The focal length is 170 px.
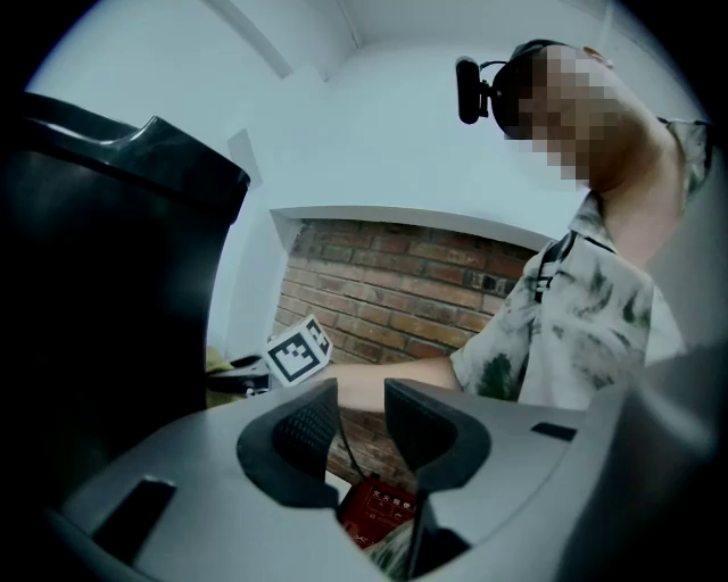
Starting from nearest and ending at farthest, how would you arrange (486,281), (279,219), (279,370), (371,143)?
(279,370) → (371,143) → (486,281) → (279,219)

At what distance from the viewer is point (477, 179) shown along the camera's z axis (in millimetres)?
318

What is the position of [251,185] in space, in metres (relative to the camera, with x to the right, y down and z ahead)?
(-0.432, -0.415, 0.533)

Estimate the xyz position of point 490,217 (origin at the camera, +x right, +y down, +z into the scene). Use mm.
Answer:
(281, -167, 312)

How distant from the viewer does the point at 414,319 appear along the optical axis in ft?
1.63

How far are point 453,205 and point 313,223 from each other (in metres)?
0.53

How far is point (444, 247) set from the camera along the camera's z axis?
0.48 meters

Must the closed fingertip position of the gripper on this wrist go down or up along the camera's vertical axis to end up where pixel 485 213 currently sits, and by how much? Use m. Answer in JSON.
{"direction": "up", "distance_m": 0.231}

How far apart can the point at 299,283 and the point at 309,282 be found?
0.05 m

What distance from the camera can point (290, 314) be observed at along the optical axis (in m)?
0.65

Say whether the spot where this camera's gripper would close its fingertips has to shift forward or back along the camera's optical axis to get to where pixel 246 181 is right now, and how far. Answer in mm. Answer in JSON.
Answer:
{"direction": "back", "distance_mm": 34}

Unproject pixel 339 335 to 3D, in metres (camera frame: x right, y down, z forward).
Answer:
(-0.082, 0.147, 0.570)

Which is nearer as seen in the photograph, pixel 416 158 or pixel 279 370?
pixel 279 370

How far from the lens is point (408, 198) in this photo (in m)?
0.38

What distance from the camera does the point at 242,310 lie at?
560mm

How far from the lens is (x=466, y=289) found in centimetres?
45.2

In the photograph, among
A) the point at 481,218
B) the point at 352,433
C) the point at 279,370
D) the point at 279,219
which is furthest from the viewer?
the point at 279,219

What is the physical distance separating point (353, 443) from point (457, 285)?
25.63 inches

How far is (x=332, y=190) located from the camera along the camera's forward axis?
0.45 meters

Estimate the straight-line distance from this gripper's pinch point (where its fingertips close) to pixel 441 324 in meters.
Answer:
0.42

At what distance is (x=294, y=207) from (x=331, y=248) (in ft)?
0.64

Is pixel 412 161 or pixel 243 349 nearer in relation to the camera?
pixel 412 161

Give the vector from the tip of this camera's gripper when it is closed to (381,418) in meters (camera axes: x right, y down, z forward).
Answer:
(0.050, 0.359, 0.376)

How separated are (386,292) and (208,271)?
0.48m

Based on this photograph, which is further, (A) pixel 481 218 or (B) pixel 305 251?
(B) pixel 305 251

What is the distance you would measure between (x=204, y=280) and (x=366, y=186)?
1.468 ft

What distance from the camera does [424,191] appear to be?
0.36 meters
